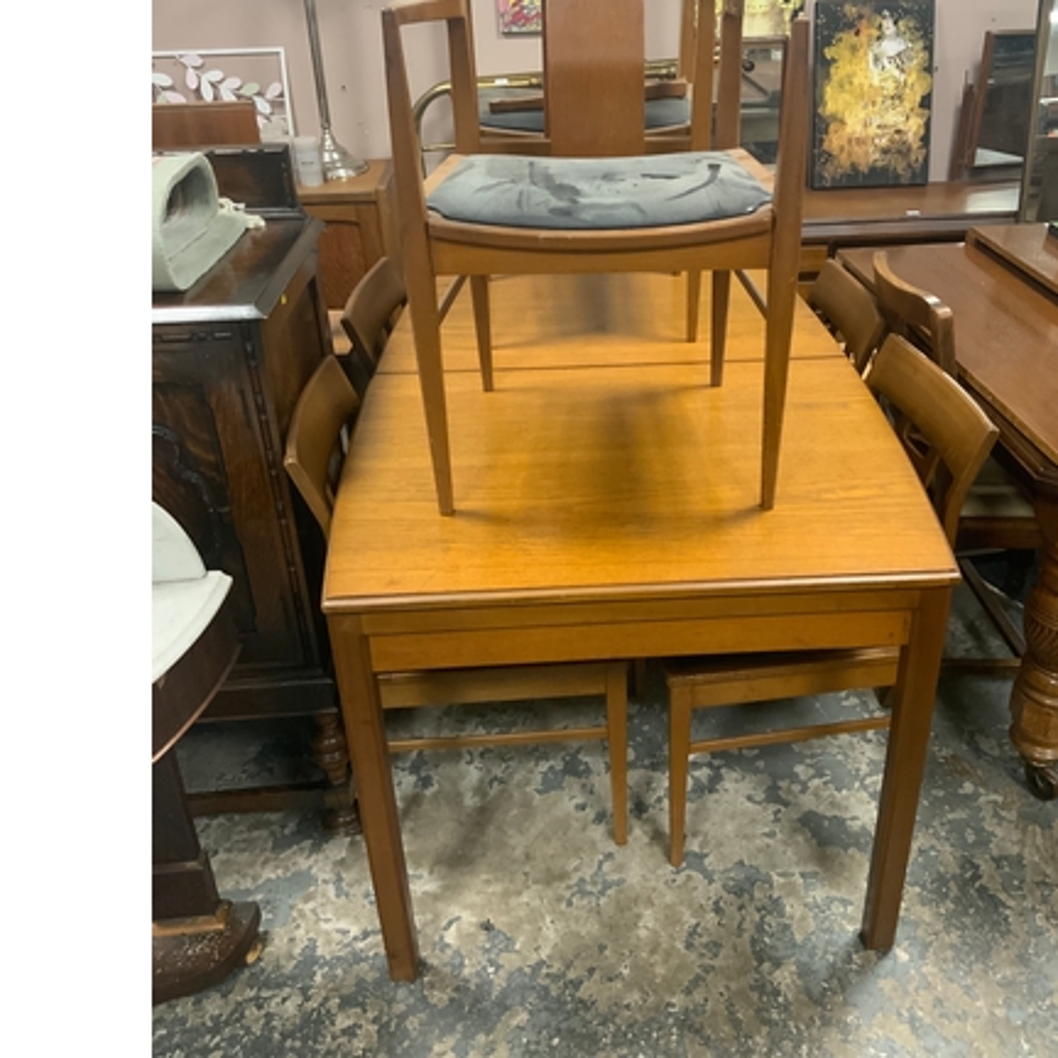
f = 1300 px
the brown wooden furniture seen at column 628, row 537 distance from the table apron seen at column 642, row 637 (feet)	0.5
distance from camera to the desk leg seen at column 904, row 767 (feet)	6.2
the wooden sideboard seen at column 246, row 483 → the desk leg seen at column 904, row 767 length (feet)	3.4
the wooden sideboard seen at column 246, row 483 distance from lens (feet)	6.2
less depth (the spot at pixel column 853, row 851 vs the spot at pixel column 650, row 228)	spot at pixel column 650, row 228
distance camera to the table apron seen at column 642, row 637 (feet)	5.8
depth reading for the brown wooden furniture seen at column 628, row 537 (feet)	5.9
